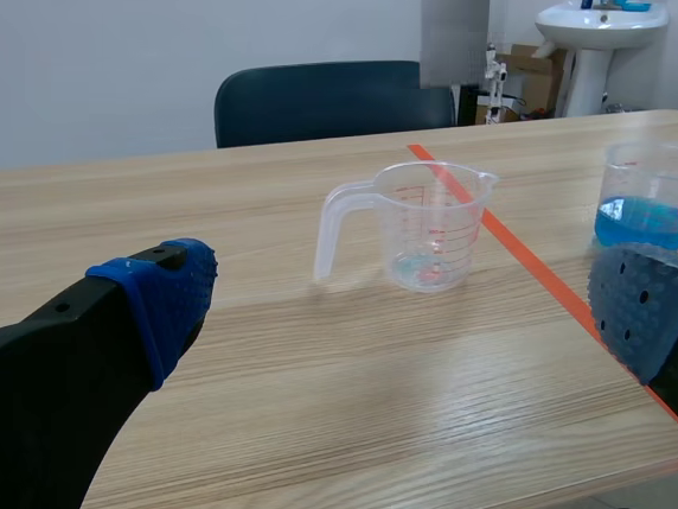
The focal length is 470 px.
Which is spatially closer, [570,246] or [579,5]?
[570,246]

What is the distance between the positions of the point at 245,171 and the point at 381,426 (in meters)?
0.434

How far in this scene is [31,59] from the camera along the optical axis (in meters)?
0.932

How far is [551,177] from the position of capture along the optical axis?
581mm

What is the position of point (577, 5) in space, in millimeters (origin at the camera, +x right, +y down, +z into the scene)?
(1252, -1308, 2407)

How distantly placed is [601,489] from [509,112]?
2.514 metres

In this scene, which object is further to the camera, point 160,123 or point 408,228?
point 160,123

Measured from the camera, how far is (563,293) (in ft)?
1.241

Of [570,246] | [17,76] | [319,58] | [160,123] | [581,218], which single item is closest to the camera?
[570,246]

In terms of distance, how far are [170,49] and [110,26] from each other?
0.455 ft

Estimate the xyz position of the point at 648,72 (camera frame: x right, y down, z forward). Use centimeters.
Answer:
(157.8, -92.6, 231.1)

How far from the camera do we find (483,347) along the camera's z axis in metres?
0.329

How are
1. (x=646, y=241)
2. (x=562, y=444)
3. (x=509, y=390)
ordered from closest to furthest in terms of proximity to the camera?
(x=562, y=444) < (x=509, y=390) < (x=646, y=241)

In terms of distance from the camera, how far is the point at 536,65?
2.457m

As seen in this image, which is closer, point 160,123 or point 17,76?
point 17,76

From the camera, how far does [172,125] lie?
119.4cm

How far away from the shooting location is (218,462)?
260 mm

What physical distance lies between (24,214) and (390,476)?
1.667ft

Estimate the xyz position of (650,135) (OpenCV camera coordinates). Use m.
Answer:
(0.487, -0.186, 0.708)

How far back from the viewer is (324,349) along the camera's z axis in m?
0.335

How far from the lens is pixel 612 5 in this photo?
2334 millimetres

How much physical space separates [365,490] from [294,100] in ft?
2.411
